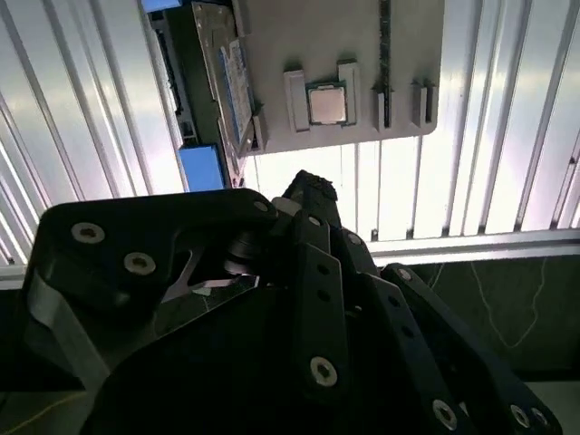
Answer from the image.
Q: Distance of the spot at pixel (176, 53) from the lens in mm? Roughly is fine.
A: 176mm
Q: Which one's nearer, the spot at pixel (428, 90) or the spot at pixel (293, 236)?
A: the spot at pixel (293, 236)
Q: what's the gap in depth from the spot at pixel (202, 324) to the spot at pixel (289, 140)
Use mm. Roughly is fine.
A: 276mm
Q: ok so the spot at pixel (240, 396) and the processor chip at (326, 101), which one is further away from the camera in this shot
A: the processor chip at (326, 101)
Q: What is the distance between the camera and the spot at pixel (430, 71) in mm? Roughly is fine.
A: 315mm
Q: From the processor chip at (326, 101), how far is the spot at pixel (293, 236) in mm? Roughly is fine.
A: 240mm
